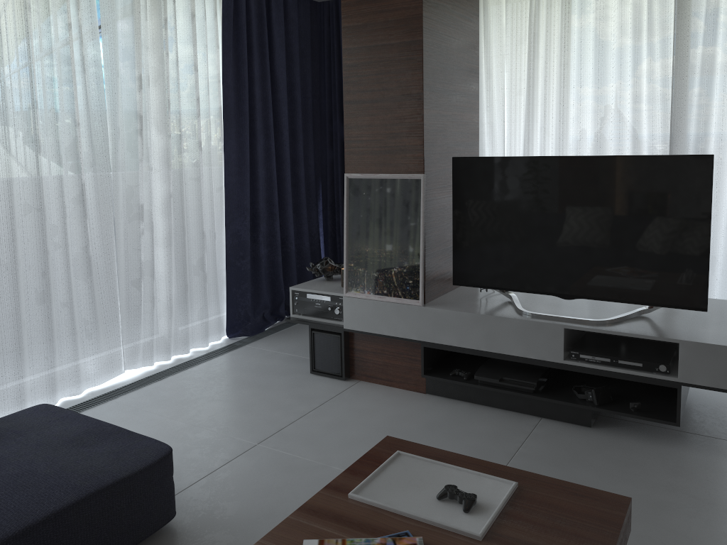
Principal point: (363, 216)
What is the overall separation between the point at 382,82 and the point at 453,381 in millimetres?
1628

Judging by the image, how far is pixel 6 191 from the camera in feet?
10.2

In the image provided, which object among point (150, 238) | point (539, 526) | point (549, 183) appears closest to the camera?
point (539, 526)

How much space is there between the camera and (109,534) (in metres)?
2.01

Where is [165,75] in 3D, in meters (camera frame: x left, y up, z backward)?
(1.23, 0.87, -3.88)

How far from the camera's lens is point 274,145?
4762 mm

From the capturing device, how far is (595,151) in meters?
4.25

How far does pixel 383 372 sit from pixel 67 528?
6.43ft

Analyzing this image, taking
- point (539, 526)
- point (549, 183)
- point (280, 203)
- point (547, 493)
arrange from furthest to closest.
point (280, 203) → point (549, 183) → point (547, 493) → point (539, 526)

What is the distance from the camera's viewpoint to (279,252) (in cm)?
485

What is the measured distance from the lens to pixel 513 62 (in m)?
4.50

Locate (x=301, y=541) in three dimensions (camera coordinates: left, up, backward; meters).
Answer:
(0.16, -0.84, -1.62)

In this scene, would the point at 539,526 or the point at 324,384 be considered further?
the point at 324,384

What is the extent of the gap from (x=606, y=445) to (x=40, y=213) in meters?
2.97

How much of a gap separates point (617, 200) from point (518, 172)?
0.49m

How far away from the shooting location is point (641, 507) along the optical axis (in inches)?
91.8

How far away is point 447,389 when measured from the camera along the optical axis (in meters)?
3.36

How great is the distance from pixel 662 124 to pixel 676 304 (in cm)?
163

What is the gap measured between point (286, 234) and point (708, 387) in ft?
10.4

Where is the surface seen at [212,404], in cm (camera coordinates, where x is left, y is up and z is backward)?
(81, -101, -335)

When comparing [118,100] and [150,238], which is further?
[150,238]

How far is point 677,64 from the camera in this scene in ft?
12.9

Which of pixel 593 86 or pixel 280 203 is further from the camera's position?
pixel 280 203
